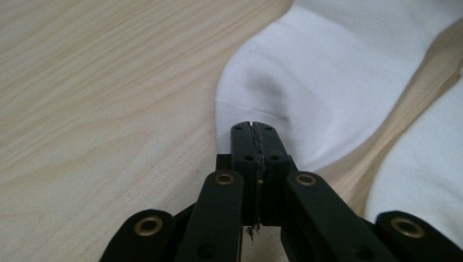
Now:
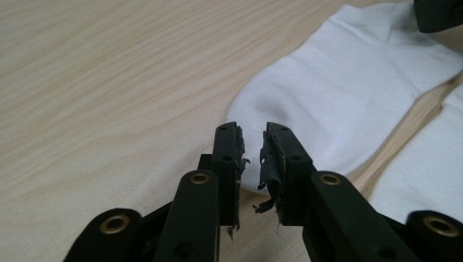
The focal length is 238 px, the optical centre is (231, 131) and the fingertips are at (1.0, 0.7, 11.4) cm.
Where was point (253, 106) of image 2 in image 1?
[243, 84]
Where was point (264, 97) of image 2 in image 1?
[254, 72]
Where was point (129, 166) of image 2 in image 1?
[113, 152]
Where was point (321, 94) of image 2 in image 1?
[317, 62]
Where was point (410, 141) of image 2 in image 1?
[422, 114]
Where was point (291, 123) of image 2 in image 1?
[286, 101]
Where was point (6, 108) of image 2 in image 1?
out of view
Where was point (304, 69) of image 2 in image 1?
[295, 35]
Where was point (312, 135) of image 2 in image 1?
[312, 111]
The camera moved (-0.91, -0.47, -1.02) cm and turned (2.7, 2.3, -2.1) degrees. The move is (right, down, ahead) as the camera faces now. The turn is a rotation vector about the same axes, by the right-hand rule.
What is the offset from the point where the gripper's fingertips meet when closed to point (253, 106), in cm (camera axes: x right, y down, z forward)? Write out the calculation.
Match in image 1: (243, 84)
Lens distortion: small
Without the rotation = (243, 84) rotated by (-2.7, -2.3, 2.1) degrees = (235, 96)
Disparity in x = 235 - 253 = -18 px
Pixels from centre = 235 - 231 = 4 px
Depth = (focal length * move right - pixels from centre * move ahead) / disparity = (238 * (-0.91) - 4 * (-1.02)) / (-18) = (-216.58 - (-4.08)) / (-18) = -212.5 / (-18) = 11.8 cm
Right of the camera = (x - centre x) * depth / focal length = (253 - 231) * 11.8 / 238 = 1.1 cm
Down from the camera = (y - centre y) * depth / focal length = (106 - 131) * 11.8 / 238 = -1.2 cm
Offset = (right, down, depth) - fingertips = (1.1, -1.2, 11.8) - (1.0, 0.7, 11.4) = (0.1, -1.9, 0.4) cm
Is that point where the fingertips would close? maybe
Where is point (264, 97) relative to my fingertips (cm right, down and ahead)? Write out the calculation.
Match in image 1: (254, 72)
Lens distortion: small
Without the rotation = (254, 72) rotated by (-2.7, -2.3, 2.1) degrees = (246, 85)
Disparity in x = 246 - 264 = -18 px
Pixels from centre = 246 - 231 = 15 px
Depth = (focal length * move right - pixels from centre * move ahead) / disparity = (238 * (-0.91) - 15 * (-1.02)) / (-18) = (-216.58 - (-15.3)) / (-18) = -201.28 / (-18) = 11.2 cm
Right of the camera = (x - centre x) * depth / focal length = (264 - 231) * 11.2 / 238 = 1.6 cm
Down from the camera = (y - centre y) * depth / focal length = (97 - 131) * 11.2 / 238 = -1.6 cm
Offset = (right, down, depth) - fingertips = (1.6, -1.6, 11.2) - (1.0, 0.7, 11.4) = (0.6, -2.3, -0.2) cm
Is that point where the fingertips would close? no
